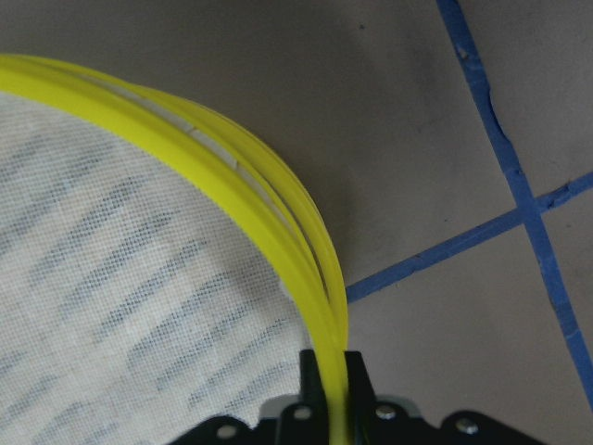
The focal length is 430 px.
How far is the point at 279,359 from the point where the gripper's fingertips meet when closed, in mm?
47

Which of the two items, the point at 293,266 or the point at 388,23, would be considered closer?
the point at 293,266

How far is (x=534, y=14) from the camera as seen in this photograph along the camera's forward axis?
21.2 cm

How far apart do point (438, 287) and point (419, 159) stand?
75 millimetres

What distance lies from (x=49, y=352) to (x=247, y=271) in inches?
4.05

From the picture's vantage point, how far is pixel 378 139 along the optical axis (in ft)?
0.738

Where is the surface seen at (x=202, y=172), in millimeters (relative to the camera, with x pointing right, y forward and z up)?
(-28, 119, 13)

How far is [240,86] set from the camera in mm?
217

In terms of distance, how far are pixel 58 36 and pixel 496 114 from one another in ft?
0.735

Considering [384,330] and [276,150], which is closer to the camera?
[276,150]

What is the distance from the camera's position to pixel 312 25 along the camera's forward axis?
211 mm

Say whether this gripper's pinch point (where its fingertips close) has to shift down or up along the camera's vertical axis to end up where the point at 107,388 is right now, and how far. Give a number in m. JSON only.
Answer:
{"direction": "down", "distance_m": 0.023}

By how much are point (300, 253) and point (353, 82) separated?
122 millimetres

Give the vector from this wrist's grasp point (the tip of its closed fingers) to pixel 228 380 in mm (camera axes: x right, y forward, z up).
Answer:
(-46, 47, -18)

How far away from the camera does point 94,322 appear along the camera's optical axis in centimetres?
20.1

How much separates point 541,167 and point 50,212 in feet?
0.797

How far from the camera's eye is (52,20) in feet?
0.682

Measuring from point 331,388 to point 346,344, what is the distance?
12.2cm

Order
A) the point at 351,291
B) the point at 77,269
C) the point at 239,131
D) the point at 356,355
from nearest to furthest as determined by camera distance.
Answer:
the point at 356,355, the point at 77,269, the point at 239,131, the point at 351,291

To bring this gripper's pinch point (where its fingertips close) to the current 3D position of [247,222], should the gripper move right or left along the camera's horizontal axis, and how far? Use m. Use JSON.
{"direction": "left", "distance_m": 0.027}

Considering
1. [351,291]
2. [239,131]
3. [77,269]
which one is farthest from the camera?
[351,291]

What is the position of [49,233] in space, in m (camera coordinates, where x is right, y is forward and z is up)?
(-0.110, 0.187, -0.006)

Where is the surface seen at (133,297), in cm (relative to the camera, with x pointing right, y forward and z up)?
(-7.8, 19.9, -3.6)

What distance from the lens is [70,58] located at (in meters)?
0.212

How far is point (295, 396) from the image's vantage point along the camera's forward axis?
12.8 centimetres

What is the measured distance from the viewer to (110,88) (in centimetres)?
12.6
